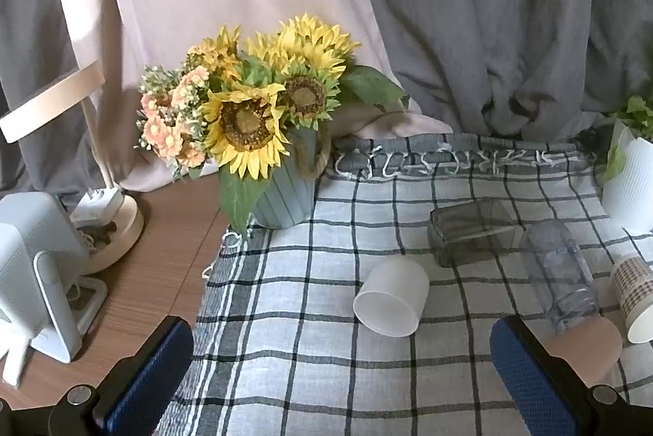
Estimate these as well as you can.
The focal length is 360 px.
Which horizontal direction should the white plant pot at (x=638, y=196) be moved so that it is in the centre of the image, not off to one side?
left
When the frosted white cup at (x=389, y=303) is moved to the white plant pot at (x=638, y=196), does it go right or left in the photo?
right
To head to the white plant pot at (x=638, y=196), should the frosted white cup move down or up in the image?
up
